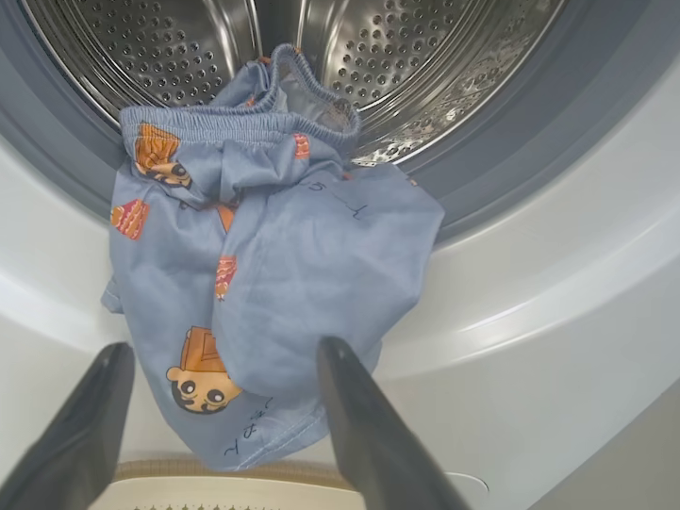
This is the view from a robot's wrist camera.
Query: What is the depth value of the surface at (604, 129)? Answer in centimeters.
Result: 23.8 centimetres
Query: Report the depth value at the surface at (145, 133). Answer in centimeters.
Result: 21.3 centimetres
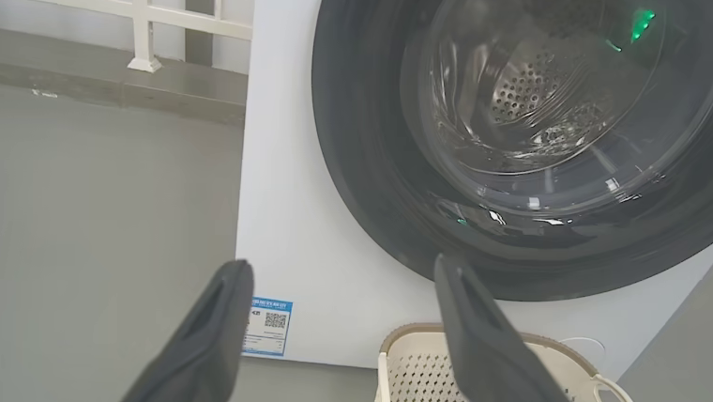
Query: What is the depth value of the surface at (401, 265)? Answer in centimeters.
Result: 53.7 centimetres
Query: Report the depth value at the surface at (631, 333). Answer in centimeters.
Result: 63.6 centimetres
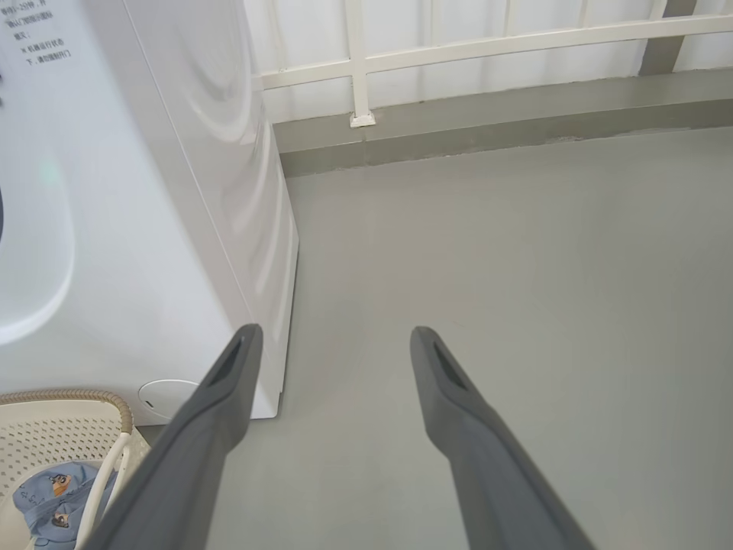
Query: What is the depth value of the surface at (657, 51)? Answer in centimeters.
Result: 106.3 centimetres
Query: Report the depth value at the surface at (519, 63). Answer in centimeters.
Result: 107.6 centimetres
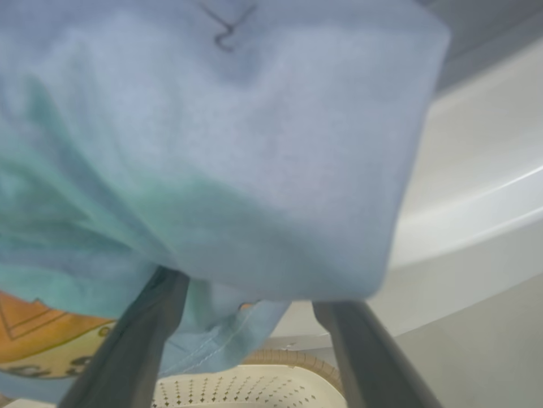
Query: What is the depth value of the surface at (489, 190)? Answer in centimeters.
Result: 11.4 centimetres
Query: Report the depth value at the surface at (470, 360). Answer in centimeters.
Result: 40.0 centimetres
